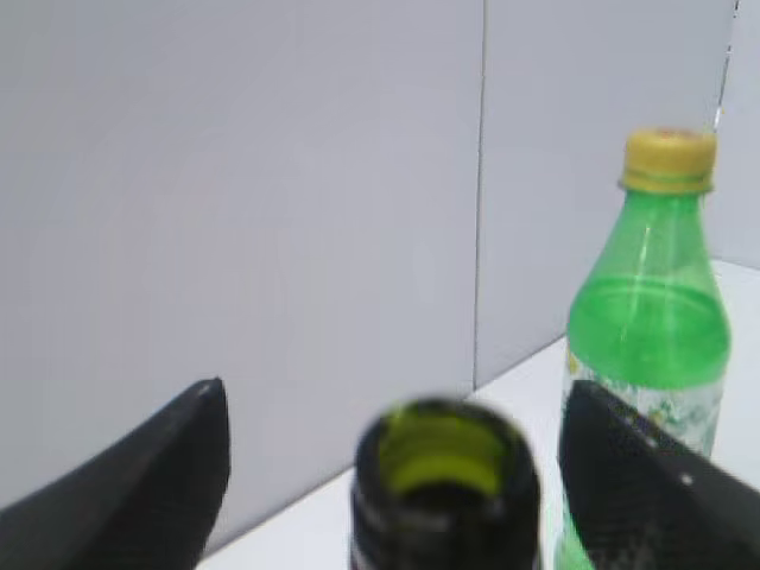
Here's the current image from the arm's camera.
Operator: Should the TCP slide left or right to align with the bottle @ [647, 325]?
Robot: right
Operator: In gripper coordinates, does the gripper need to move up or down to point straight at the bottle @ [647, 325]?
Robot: down
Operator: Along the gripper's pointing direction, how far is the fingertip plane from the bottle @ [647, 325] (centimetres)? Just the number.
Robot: 9.8
